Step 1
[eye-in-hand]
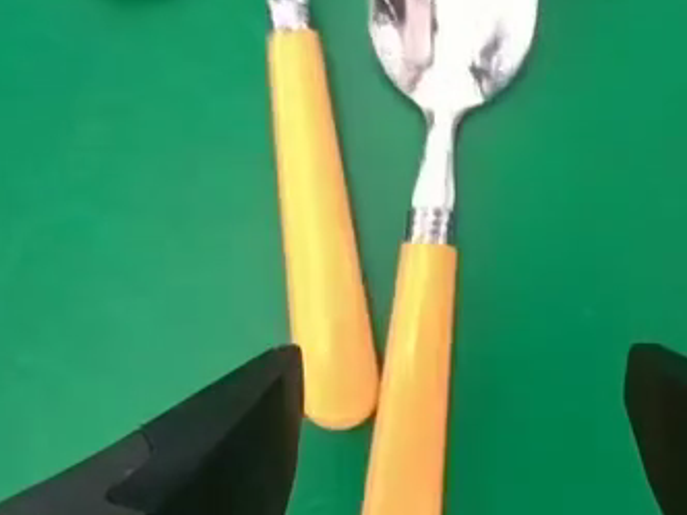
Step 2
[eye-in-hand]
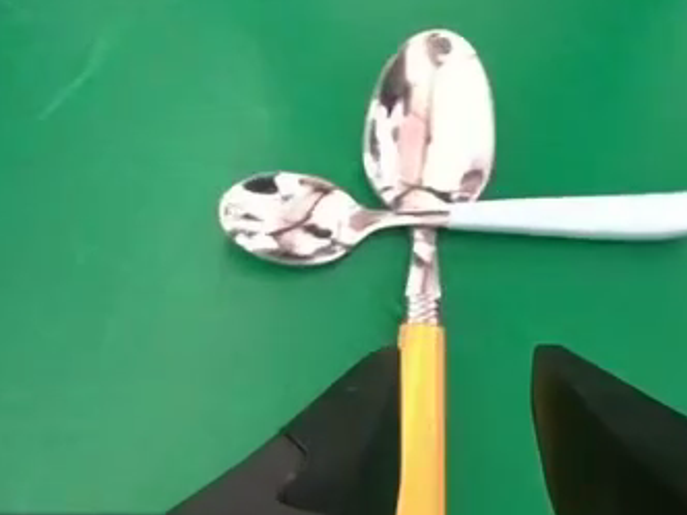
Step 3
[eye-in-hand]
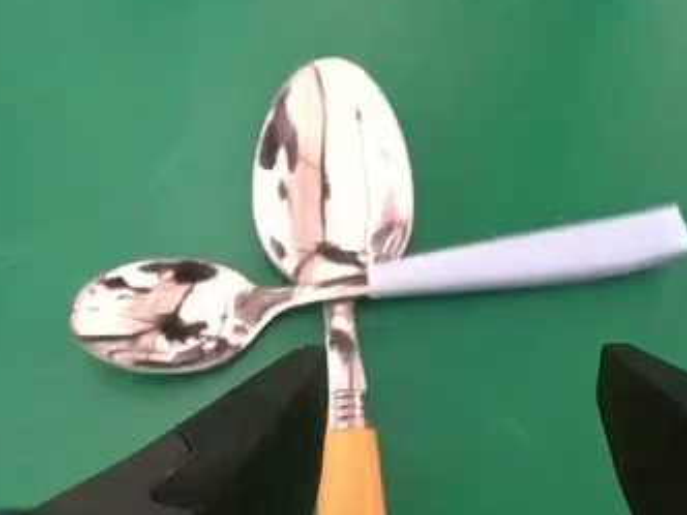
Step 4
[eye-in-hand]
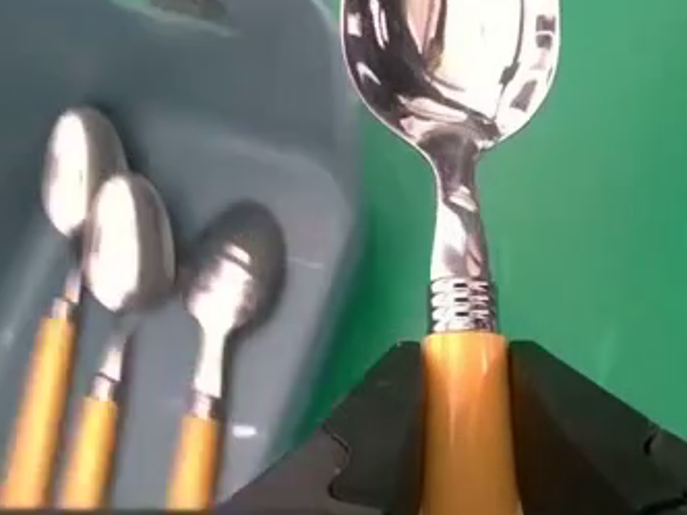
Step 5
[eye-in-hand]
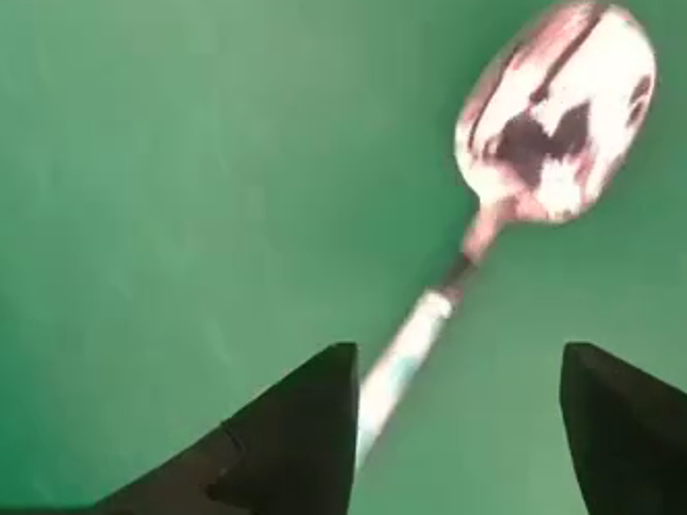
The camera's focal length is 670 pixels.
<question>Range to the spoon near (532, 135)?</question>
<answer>Roughly 147 mm</answer>
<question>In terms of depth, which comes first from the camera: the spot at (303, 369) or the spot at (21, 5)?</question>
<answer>The spot at (303, 369)</answer>
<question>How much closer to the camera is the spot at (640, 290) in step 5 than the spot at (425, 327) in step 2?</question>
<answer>27 mm</answer>
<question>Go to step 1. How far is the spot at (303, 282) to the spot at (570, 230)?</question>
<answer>Roughly 66 mm</answer>
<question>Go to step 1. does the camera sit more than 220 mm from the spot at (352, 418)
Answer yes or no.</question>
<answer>No</answer>
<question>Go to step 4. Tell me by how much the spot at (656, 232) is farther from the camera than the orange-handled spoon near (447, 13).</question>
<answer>Roughly 147 mm</answer>
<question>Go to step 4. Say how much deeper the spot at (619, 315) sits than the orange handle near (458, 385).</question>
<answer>Roughly 161 mm</answer>
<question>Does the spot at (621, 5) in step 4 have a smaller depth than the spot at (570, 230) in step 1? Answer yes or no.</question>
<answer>No</answer>
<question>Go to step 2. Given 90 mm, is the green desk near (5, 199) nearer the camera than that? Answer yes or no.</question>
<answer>No</answer>
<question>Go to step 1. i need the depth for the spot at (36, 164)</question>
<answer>Roughly 182 mm</answer>
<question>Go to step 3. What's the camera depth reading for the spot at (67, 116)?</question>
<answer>Roughly 194 mm</answer>
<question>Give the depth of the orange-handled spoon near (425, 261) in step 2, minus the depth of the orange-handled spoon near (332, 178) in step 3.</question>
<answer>35 mm</answer>
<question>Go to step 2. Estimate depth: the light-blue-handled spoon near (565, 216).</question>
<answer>Roughly 208 mm</answer>
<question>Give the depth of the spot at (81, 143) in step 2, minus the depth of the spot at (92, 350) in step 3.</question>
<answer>59 mm</answer>
